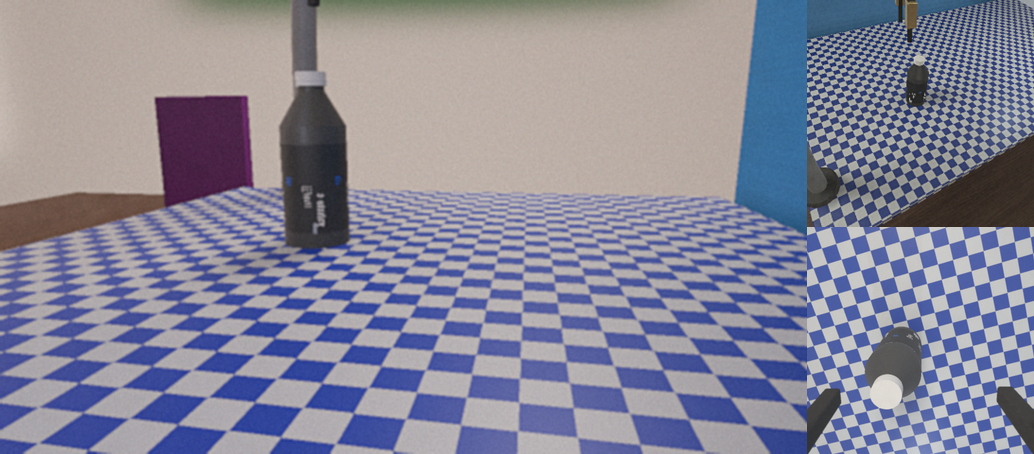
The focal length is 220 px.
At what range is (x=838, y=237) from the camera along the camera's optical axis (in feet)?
1.068

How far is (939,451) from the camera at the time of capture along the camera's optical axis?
0.418 meters

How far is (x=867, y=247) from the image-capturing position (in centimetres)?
32.9

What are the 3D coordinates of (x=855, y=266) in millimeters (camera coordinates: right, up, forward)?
(-100, 114, 336)

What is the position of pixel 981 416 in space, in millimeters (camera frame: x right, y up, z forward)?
(108, -135, 398)

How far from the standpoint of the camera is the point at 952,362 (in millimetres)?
373

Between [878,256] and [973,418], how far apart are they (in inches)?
12.56

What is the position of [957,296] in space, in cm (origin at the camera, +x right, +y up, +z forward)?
(5.8, 6.9, 34.6)

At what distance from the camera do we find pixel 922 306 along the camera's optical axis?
13.79 inches

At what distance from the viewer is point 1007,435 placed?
40.8 cm

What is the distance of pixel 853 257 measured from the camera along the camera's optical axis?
0.332m

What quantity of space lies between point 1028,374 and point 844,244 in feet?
1.193

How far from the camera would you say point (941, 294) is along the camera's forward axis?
345mm

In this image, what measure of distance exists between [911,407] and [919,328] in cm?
14.5

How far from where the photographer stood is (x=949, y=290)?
344 mm
